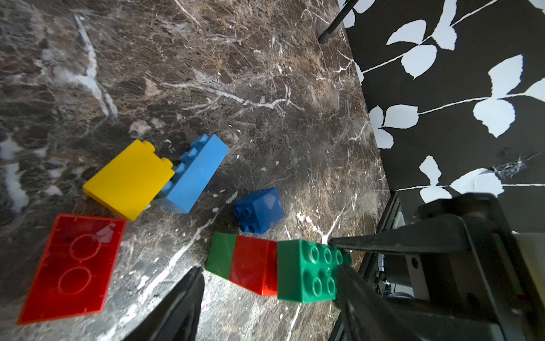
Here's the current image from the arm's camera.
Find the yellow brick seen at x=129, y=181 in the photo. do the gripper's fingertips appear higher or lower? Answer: lower
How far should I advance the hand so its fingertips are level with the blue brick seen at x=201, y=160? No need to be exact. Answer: 78 mm
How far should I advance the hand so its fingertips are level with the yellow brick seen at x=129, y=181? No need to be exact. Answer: 41 mm
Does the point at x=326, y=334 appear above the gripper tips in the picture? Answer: no
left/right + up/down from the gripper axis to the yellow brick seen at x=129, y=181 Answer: 87 mm to the left / 25 mm up
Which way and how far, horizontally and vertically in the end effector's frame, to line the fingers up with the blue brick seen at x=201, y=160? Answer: 54 mm to the left / 21 mm up
